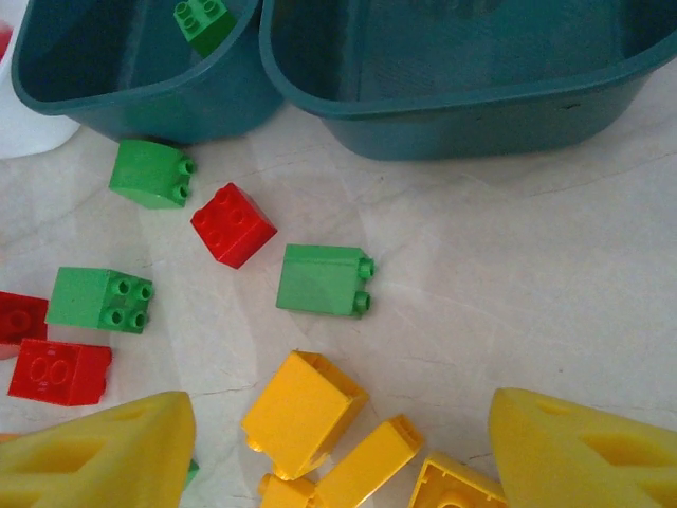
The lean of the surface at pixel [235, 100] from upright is 9 deg.
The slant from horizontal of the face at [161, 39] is 2 deg.
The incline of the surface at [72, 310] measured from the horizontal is 1 deg.
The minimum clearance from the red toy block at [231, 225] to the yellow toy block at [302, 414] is 6.5 cm.
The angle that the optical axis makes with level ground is 66 deg.
